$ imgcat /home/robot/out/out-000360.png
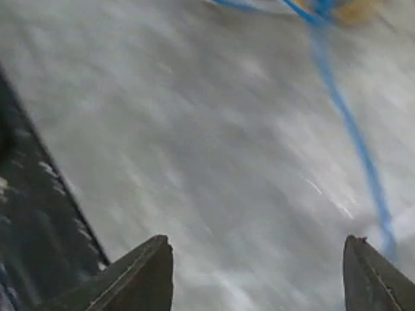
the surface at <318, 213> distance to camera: 8.6 inches
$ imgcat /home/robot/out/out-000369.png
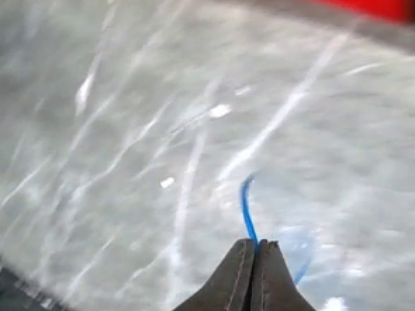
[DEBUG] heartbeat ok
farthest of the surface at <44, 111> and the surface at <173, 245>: the surface at <44, 111>
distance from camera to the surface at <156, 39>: 11.5 inches
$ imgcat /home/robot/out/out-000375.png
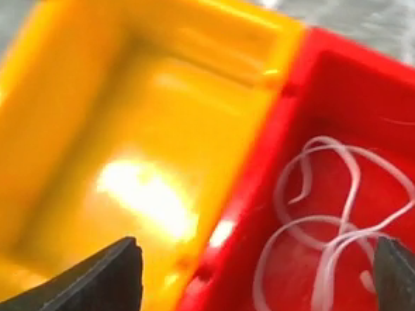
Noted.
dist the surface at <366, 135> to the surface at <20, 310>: 9.5 inches
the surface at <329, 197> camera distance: 12.1 inches
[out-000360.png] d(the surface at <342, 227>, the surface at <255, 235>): 1.5 inches
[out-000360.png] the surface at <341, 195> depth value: 8.5 inches
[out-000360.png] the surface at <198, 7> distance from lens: 10.1 inches
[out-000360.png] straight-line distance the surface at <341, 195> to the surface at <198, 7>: 4.3 inches
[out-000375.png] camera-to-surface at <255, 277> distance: 11.7 inches
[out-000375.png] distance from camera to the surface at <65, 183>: 12.8 inches
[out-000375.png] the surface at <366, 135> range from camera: 11.9 inches
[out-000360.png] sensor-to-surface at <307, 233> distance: 8.7 inches
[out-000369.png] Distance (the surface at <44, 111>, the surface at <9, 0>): 2.9 inches
